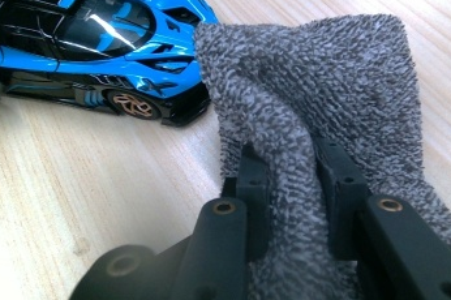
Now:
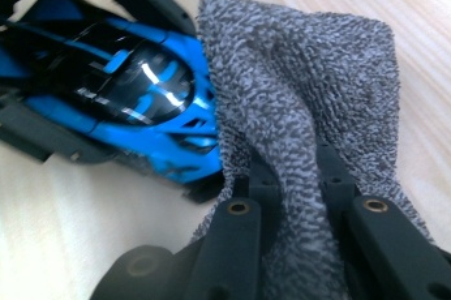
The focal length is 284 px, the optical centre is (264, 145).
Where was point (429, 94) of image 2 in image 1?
[287, 24]
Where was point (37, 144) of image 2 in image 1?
moved
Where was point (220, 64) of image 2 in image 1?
moved
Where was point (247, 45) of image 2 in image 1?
moved
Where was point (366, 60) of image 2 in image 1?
moved
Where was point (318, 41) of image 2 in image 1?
moved
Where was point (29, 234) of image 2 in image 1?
out of view
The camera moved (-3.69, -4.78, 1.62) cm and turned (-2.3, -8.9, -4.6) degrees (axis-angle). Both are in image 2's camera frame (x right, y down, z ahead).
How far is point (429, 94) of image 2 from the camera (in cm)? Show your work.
Same point in image 1: (287, 24)
Lens distortion: small
With the camera's turn undone = (287, 24) rotated by (2.3, 8.9, 4.6) degrees = (344, 11)
Parallax in x = 344 − 429 = -85 px
Pixels from centre = 344 − 264 = 80 px
Depth = (focal length × move right − pixels from centre × move ahead) ÷ parallax = (284 × (-3.69) − 80 × 1.62) ÷ (-85) = (-1047.96 − 129.6) ÷ (-85) = -1177.56 ÷ (-85) = 13.9 cm
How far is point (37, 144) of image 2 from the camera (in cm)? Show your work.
Same point in image 1: it moved, so can't triangulate
Estimated depth ≈ 10.1 cm
